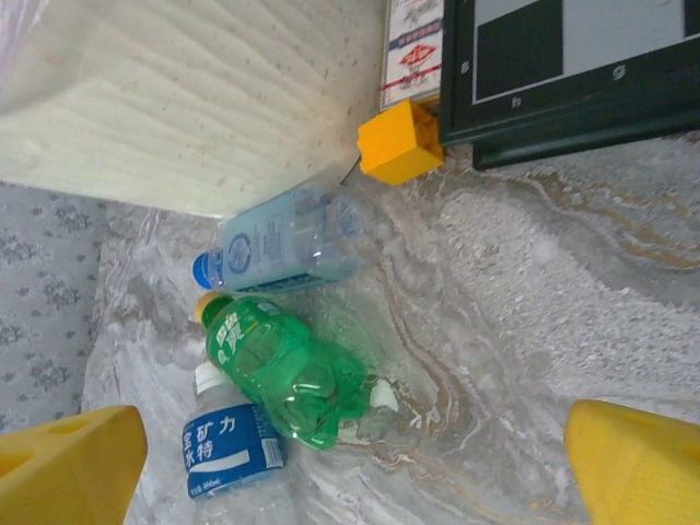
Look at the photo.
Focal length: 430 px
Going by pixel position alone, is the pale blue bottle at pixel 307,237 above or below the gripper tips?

above

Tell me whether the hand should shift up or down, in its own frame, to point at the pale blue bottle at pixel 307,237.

down

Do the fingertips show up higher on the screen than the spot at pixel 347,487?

yes

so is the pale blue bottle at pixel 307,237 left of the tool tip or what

yes

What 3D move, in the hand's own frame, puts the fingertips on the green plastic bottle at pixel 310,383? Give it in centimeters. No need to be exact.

2 centimeters to the left, 9 centimeters down, 11 centimeters forward

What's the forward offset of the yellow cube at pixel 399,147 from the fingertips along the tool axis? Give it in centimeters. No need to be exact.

18 centimeters

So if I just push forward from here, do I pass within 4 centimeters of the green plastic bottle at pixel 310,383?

no

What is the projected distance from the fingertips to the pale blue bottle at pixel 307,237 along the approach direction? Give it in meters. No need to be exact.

0.16 meters

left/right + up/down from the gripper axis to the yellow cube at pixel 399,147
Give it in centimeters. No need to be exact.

3 centimeters to the right, 3 centimeters up

